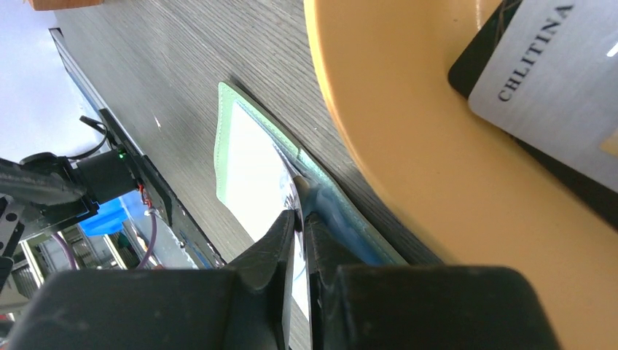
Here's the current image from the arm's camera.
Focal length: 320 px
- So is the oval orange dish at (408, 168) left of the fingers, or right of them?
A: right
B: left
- A: right
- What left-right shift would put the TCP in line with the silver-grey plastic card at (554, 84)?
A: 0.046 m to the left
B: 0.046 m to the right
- B: 0.046 m to the right
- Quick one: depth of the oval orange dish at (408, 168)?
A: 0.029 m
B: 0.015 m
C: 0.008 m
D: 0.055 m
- D: 0.055 m
